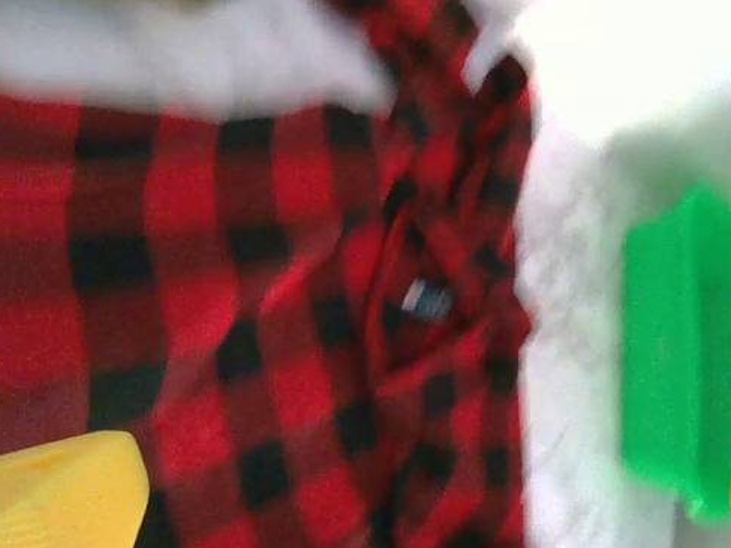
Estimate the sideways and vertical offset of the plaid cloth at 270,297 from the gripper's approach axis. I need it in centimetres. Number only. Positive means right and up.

[-10.9, -11.9]

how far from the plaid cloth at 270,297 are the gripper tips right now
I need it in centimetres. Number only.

29.7

